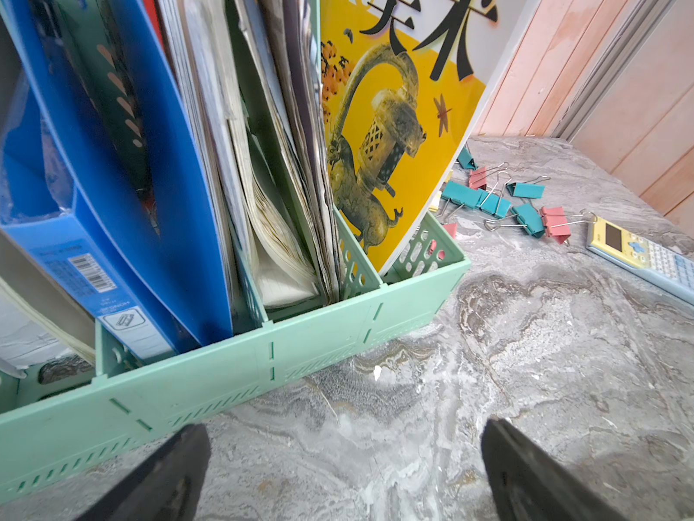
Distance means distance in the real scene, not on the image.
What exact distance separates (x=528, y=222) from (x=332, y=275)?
32.3cm

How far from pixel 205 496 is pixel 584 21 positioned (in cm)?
81.8

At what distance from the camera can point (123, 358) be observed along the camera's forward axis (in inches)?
6.15

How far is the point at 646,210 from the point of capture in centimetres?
51.8

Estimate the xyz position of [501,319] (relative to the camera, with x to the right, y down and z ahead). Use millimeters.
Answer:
(163, 59, 308)

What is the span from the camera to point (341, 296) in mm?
254

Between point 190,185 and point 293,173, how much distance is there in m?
0.05

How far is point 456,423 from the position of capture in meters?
0.23

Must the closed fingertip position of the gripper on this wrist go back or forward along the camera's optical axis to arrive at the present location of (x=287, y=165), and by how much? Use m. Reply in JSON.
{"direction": "forward", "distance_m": 0.049}

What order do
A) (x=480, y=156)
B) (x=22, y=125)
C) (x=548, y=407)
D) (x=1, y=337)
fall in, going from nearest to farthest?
(x=22, y=125) < (x=1, y=337) < (x=548, y=407) < (x=480, y=156)

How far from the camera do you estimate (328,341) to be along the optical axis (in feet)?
0.68

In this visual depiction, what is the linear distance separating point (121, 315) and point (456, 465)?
0.774ft

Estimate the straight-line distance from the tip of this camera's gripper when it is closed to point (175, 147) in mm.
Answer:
111

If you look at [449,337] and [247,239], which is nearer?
[247,239]

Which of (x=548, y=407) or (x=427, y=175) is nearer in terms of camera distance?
(x=427, y=175)

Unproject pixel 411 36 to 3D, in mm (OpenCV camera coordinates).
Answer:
(45, -145, 205)

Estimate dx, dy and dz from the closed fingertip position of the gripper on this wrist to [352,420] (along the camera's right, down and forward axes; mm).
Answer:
(5, 63, 128)

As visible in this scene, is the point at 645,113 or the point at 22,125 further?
the point at 645,113

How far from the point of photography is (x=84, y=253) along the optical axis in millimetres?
104

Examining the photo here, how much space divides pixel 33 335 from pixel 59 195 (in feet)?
0.49

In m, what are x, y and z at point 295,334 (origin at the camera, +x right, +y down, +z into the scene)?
(-0.032, 0.043, 0.180)

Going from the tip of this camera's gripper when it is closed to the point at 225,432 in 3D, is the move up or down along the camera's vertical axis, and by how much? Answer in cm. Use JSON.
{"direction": "down", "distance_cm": 6.1}

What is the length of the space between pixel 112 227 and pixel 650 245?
23.93 inches

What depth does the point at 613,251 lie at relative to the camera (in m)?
0.40

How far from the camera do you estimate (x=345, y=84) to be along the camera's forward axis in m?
0.26

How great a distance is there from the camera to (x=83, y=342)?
0.18 metres

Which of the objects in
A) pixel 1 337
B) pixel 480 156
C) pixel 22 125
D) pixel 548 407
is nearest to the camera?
pixel 22 125
